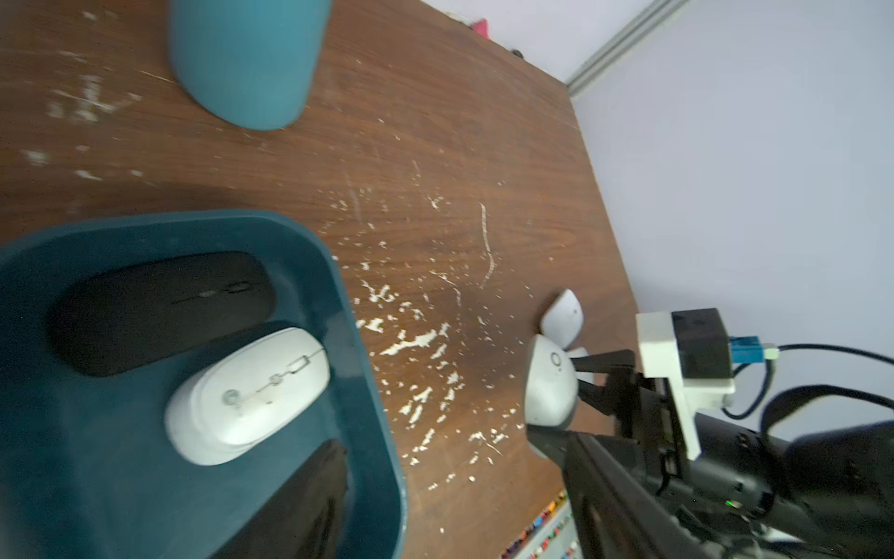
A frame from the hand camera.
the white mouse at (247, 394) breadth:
6cm
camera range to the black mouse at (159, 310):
19cm
